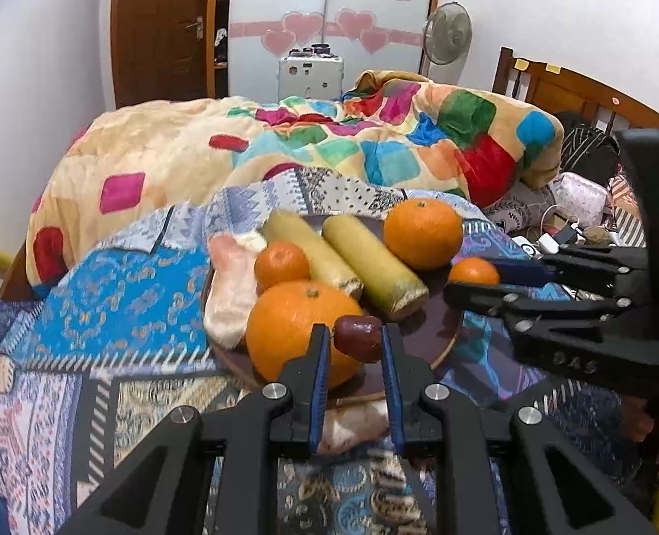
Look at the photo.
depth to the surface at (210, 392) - 17 cm
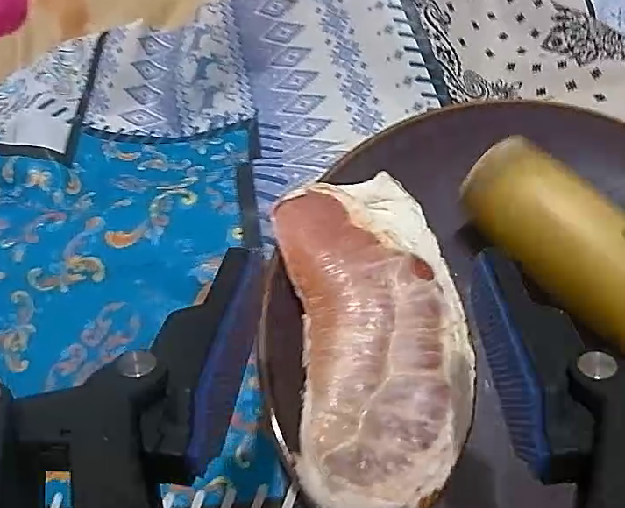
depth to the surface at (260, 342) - 16 cm
